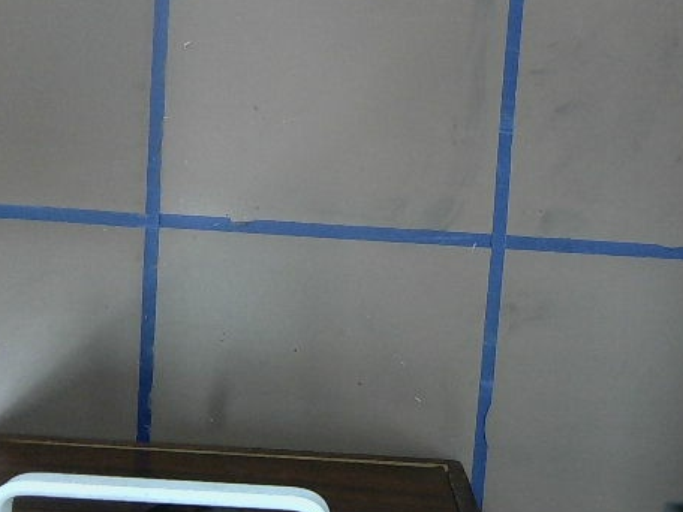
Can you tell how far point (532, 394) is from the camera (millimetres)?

501 mm.

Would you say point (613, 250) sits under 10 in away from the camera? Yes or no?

No.

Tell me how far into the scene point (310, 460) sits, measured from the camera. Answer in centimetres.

49.6 cm.

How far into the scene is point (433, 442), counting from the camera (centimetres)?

50.7 cm.

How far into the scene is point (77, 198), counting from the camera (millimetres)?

506 mm.

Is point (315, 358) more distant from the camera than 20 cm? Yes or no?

Yes.

